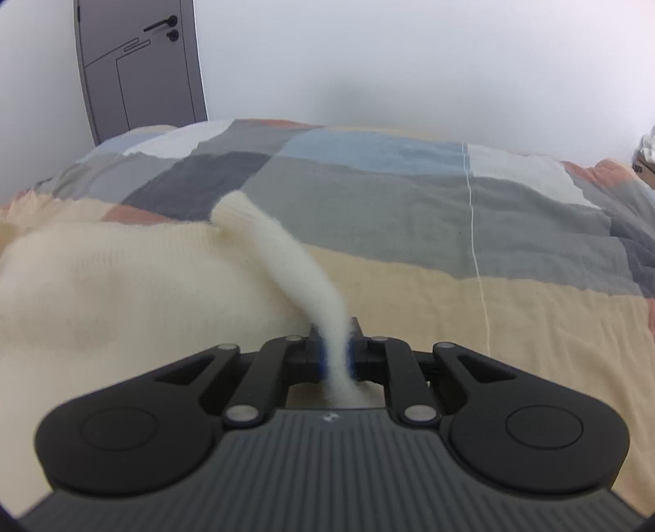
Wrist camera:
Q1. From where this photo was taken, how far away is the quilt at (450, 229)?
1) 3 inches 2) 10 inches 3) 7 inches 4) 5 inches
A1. 2

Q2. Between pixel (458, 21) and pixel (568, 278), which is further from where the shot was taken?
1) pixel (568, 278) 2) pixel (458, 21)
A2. 2

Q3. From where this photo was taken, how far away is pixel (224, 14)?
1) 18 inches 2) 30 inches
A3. 2

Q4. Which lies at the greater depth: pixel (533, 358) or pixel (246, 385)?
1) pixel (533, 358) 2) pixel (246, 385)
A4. 1

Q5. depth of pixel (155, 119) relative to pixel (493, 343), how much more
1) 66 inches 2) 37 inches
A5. 2

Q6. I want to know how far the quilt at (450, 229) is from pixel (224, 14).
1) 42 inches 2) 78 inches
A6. 1

